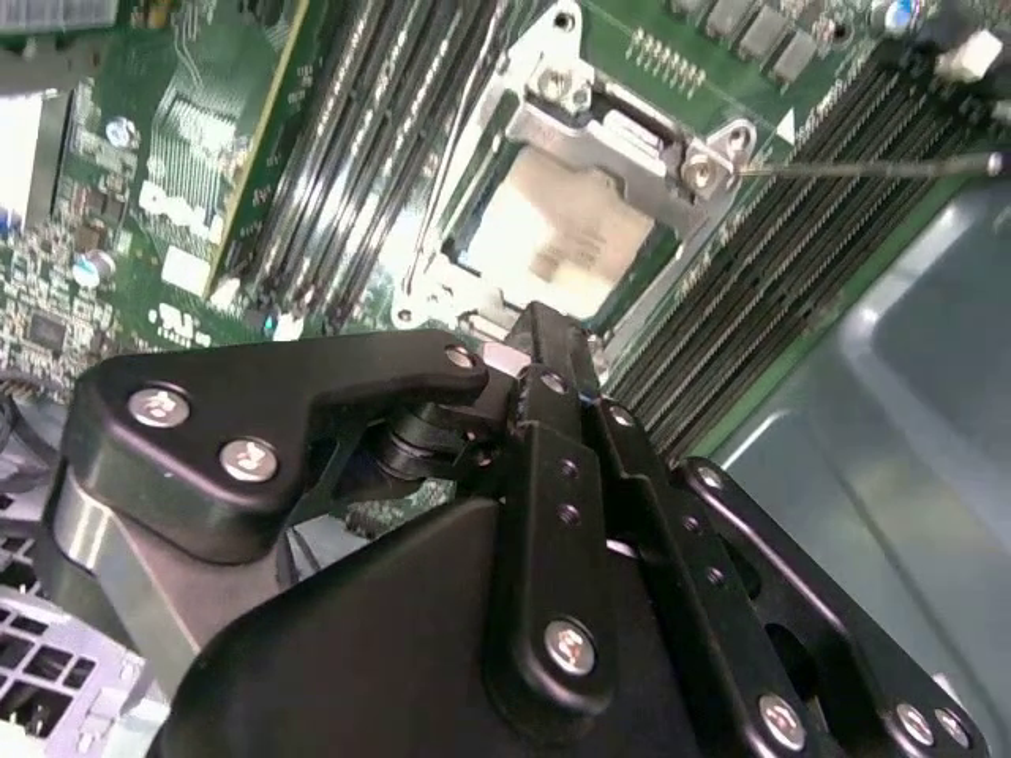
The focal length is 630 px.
(1) Find the true width of the cpu.
Solution: The real width of the cpu is roughly 1.8 inches.
(2) how far away is the cpu from the camera in this shot
Solution: Looking through the camera, the cpu is about 7.1 inches away.
(3) Camera distance of the socket?
Solution: The camera depth at the socket is 6.5 inches.
